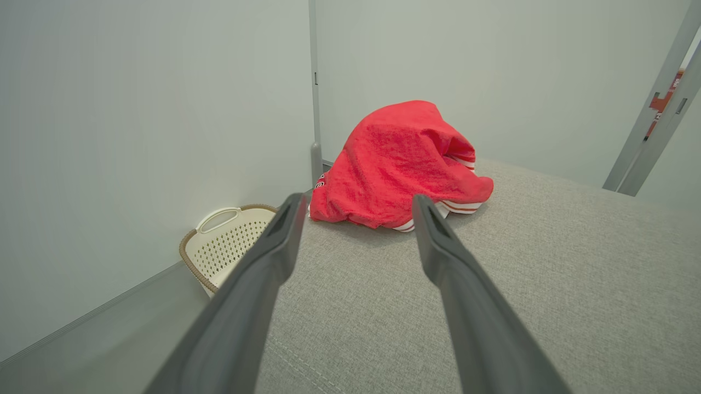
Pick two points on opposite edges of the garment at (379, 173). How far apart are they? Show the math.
Actual size ≈ 21.9 cm
Opposite edges: (313, 193), (472, 147)
Apparent size = √((472 − 313)² + (193 − 147)²) = 166 px
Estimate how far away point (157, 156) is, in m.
0.523
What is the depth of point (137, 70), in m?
0.449
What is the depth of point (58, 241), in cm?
43.6
